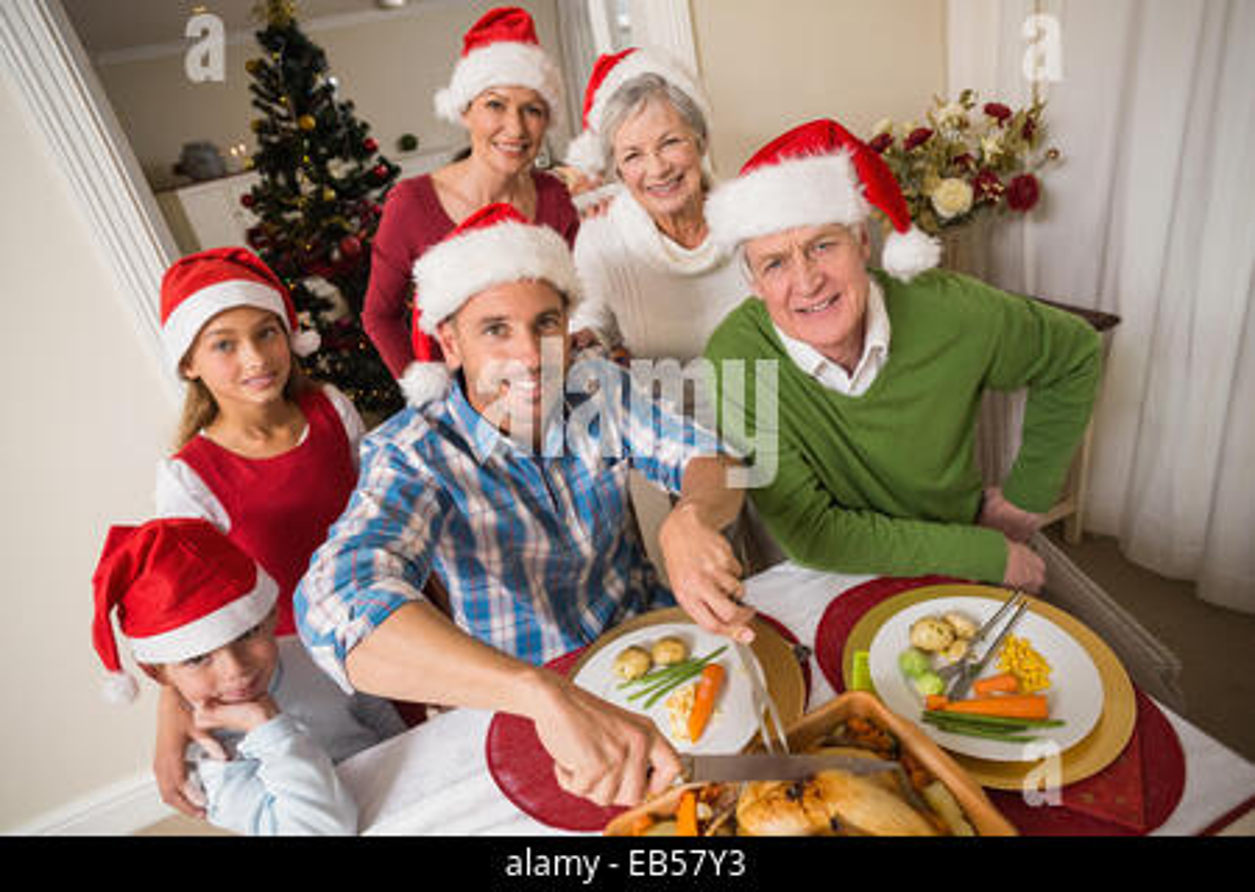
Question: Depth to the red placemat at pixel (1083, 801), please.
Answer: The camera is 706 mm from the red placemat at pixel (1083, 801).

Question: Nearer to camera: the man in plaid shirt at pixel (520, 514), or the small white plate at pixel (1041, 636)?
Answer: The small white plate, it seems.

Question: The red santa hat at pixel (818, 196): how much farther than the baby carrot at pixel (1002, 706)?
Answer: by 321 mm

Question: How far is the young girl at pixel (249, 439) from me, looking through this camera?
Answer: Somewhere near 1292 mm.

Question: i need the depth for pixel (204, 419)
Answer: Around 1321 mm.

Question: what is distance of pixel (433, 216) to the camera
Answer: Approximately 1612 mm.

Question: Quick check: how far is the man in plaid shirt at pixel (520, 514) from the small white plate at pixel (1041, 636)?
Answer: About 630 mm.

Question: depth of pixel (815, 377)
Answer: Depth: 1155 mm.

